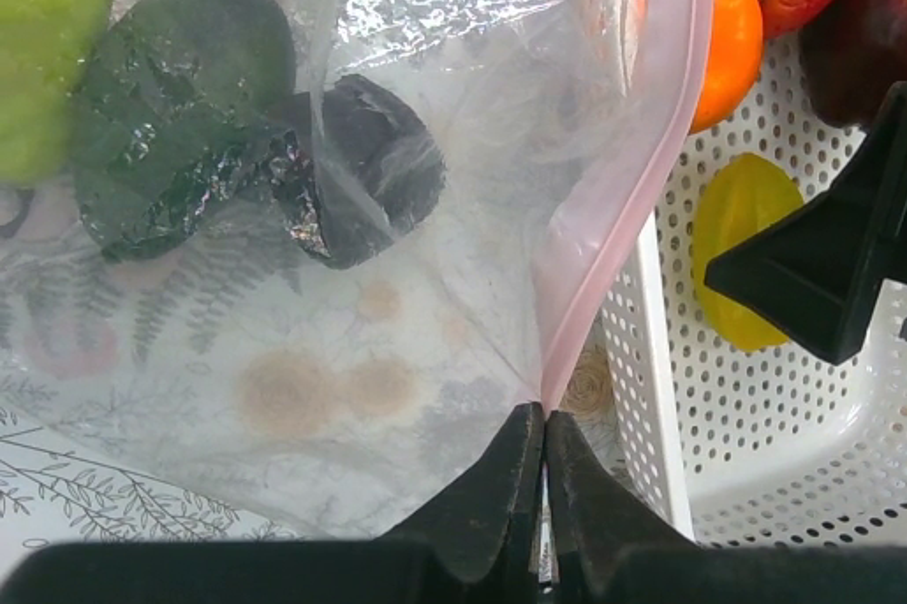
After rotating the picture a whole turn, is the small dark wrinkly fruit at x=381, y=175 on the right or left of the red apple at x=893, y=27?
left
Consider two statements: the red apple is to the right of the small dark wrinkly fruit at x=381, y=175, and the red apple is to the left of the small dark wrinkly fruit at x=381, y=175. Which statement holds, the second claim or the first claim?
the first claim
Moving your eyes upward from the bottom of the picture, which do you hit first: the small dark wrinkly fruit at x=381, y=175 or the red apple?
the small dark wrinkly fruit
